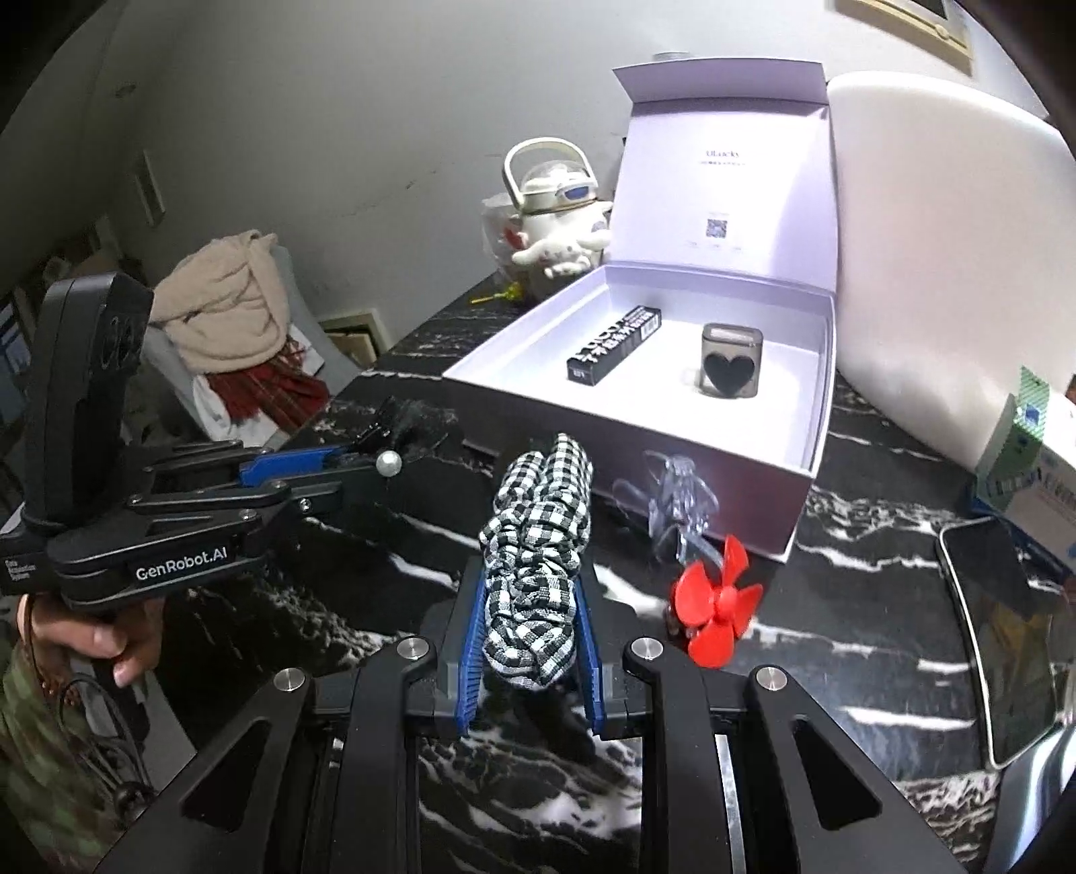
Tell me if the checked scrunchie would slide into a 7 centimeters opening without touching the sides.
Yes

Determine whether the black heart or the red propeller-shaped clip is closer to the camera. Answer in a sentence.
For the black heart versus the red propeller-shaped clip, closer to the camera is the red propeller-shaped clip.

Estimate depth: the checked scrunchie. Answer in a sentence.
Looking through the camera, the checked scrunchie is about 11.6 centimeters away.

